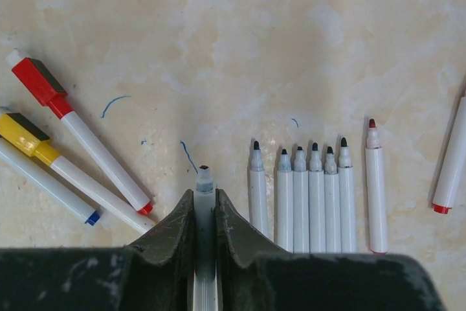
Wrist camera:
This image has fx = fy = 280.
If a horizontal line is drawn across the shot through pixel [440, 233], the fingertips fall above it.
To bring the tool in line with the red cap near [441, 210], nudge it right.
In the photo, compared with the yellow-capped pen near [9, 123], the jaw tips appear lower.
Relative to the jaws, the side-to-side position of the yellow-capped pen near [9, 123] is 106 mm left.
